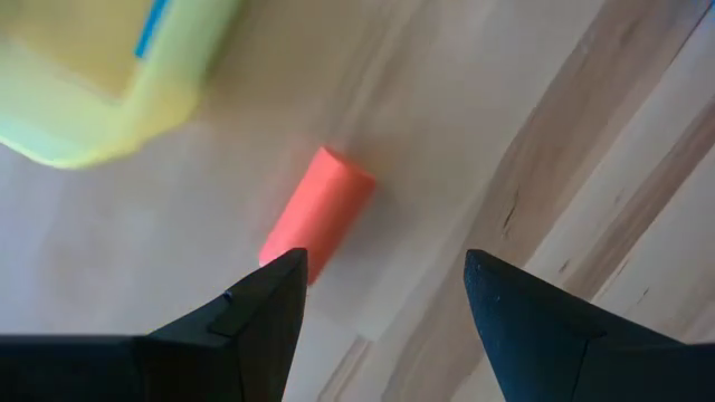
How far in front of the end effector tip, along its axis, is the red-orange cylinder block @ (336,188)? ~4.6cm.
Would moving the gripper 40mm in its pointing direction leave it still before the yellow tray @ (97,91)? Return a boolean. True
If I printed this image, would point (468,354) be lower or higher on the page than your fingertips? Lower.
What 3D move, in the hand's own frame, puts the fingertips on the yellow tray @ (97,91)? 13.1cm to the left; 4.8cm up; 7.5cm forward.
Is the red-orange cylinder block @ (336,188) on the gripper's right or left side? Left.
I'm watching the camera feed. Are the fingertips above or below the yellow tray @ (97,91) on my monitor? Below.
